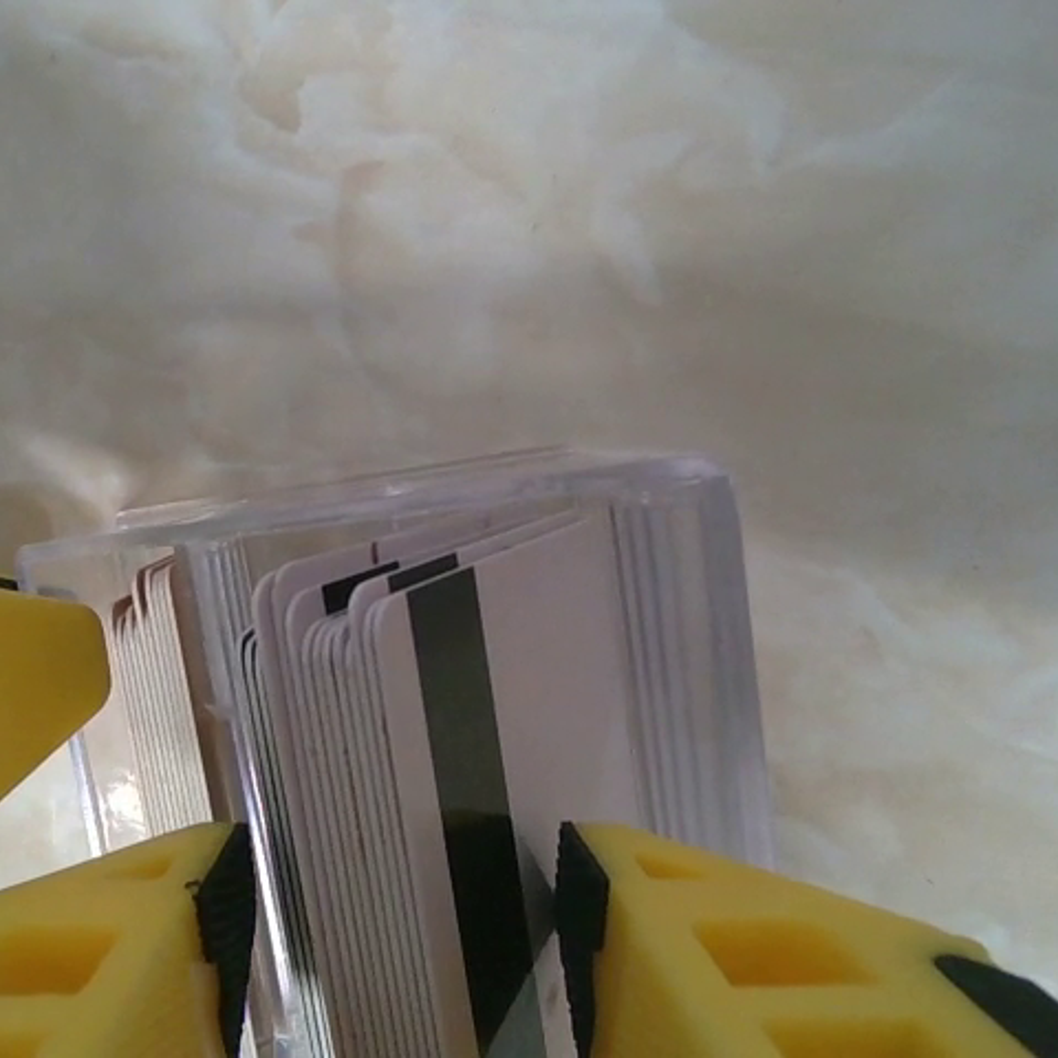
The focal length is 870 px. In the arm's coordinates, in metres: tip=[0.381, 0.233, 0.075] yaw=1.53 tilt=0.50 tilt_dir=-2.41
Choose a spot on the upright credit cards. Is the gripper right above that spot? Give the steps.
Upright credit cards: at (459, 660)
Spot straight below the gripper: (407, 866)
Offset right in the image ≈ 0.003 m
Offset up in the image ≈ 0.021 m
Image right, in the arm's axes = (cos(yaw), sin(yaw)) = (cos(1.53), sin(1.53)) = (0.041, 0.999)
Image up, in the arm's axes = (-sin(yaw), cos(yaw)) = (-0.999, 0.041)
Move = offset right · image right + offset up · image up = 0.003 · (0.041, 0.999) + 0.021 · (-0.999, 0.041) = (-0.021, 0.004) m
Target = tip + move = (0.381, 0.233) + (-0.021, 0.004) = (0.360, 0.237) m
Length of the move = √((-0.021)² + 0.004²) = 0.021 m
Lined up (within 0.02 m)? 0.021 ≥ 0.02, so no
